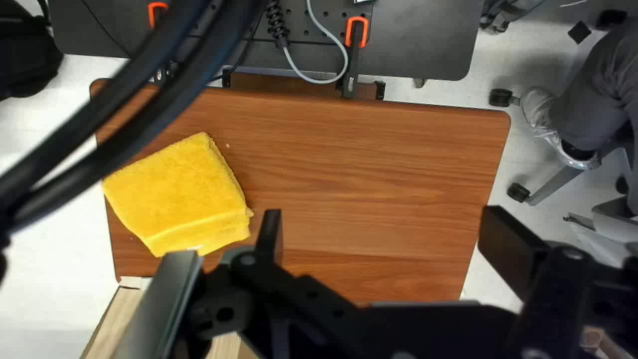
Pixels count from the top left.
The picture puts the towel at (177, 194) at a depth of 20.5 inches.
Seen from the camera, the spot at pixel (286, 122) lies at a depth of 20.4 inches.
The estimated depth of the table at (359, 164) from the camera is 21.3 inches.
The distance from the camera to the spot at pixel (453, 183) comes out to 21.8 inches.
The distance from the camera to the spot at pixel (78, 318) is 60.9 inches.
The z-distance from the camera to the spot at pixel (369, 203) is 22.3 inches.
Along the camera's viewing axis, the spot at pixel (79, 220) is 53.5 inches out.
